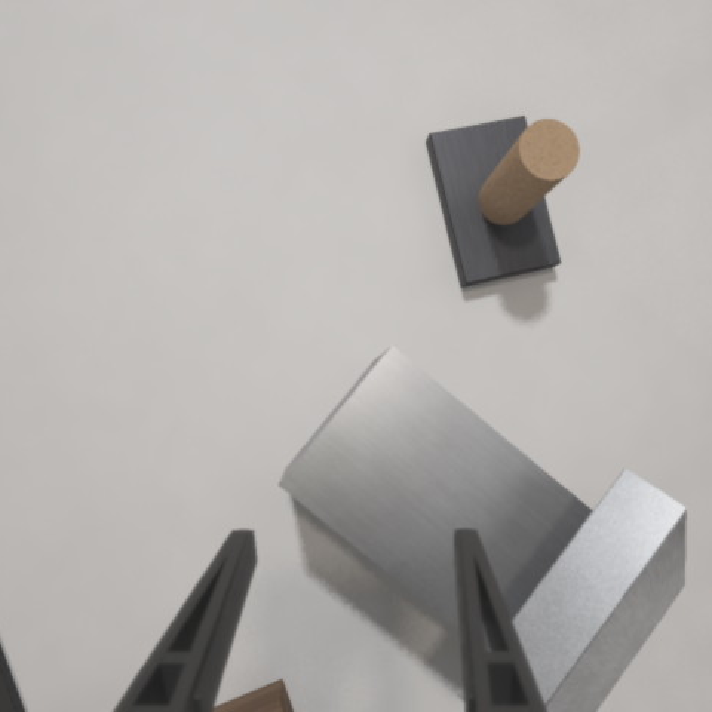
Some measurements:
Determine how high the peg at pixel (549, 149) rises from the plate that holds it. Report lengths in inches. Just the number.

2.6

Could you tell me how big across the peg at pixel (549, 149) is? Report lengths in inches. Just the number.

0.9

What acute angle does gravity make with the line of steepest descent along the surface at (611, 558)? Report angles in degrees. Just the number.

57

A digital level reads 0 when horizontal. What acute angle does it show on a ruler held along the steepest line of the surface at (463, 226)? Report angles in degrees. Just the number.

0

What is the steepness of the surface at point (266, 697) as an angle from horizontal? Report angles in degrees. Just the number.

90

